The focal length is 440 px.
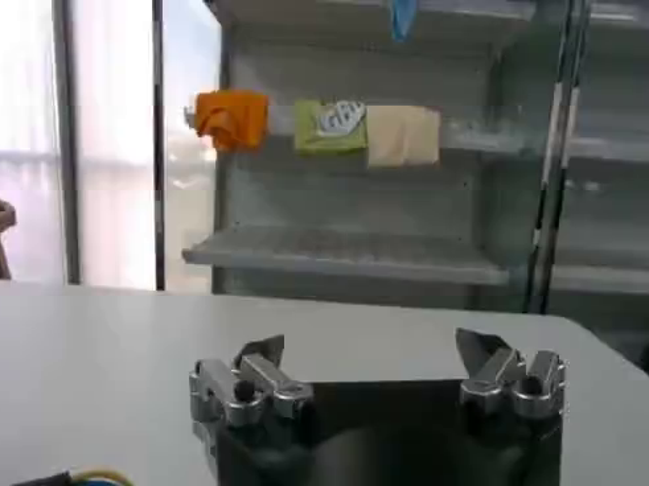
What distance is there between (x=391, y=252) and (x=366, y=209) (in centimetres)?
27.6

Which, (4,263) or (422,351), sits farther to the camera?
(4,263)

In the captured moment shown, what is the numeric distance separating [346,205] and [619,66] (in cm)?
103.8

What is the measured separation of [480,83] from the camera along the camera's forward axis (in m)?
1.461

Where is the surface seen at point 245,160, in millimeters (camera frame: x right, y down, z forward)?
(-271, -286, 1558)

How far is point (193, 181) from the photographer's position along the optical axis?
52.57 inches

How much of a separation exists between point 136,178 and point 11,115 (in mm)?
568

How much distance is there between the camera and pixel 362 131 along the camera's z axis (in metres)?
1.132

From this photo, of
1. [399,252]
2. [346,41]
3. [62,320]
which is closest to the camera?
[62,320]

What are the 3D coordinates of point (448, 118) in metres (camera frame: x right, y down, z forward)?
(0.434, -0.434, 1.496)

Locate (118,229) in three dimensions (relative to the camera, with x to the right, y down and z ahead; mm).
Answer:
(-851, -57, 1897)

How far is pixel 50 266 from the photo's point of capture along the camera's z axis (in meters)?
1.973

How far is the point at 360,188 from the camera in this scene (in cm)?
153.8

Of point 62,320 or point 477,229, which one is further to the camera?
point 477,229

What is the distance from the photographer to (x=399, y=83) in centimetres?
149.1

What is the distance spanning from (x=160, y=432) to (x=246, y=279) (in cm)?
125.6

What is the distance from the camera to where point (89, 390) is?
40.3 centimetres

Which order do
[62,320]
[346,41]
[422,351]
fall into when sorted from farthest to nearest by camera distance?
[346,41] → [62,320] → [422,351]

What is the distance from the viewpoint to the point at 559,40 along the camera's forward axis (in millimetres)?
974

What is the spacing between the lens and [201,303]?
2.089 feet

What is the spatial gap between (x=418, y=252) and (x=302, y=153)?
1.550ft

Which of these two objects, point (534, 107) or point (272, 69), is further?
point (272, 69)

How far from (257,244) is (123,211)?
0.842 meters
